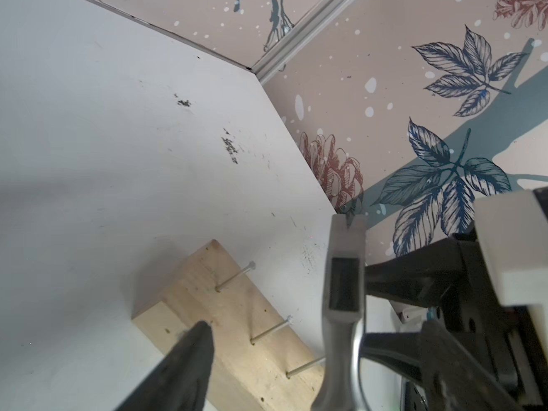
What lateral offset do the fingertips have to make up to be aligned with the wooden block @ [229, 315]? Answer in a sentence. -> The sideways correction needed to align the end effector with the wooden block @ [229, 315] is 0.072 metres left.
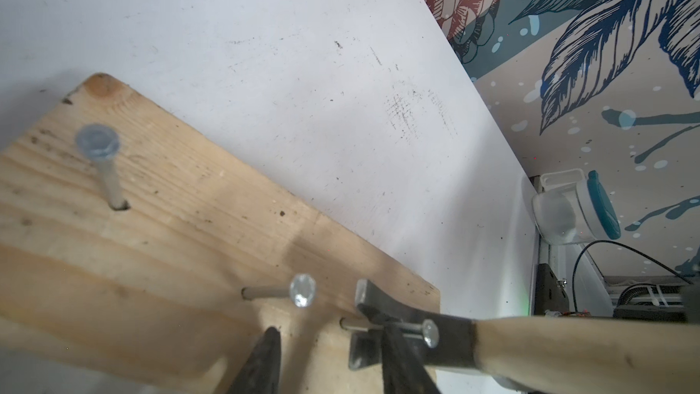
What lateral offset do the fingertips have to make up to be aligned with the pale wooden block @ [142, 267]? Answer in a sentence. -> The sideways correction needed to align the end effector with the pale wooden block @ [142, 267] is 0.061 metres left.
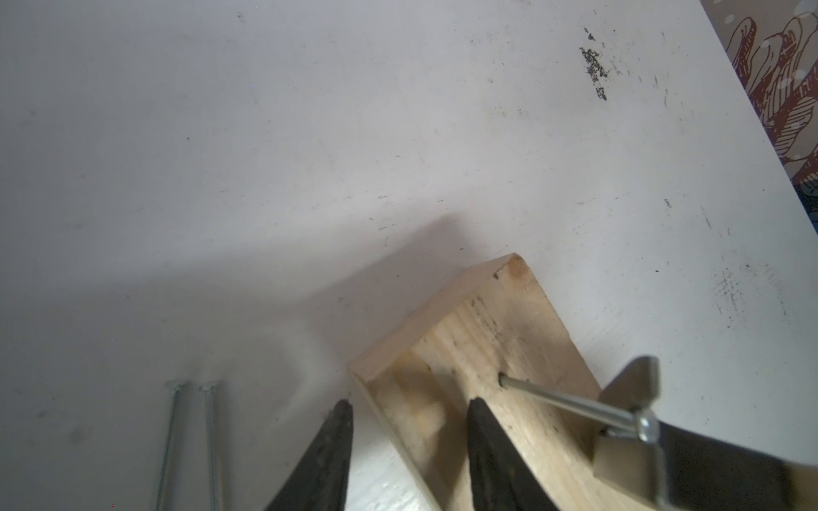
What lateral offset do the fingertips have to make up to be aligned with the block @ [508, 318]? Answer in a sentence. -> The sideways correction needed to align the end effector with the block @ [508, 318] is 0.039 metres right.
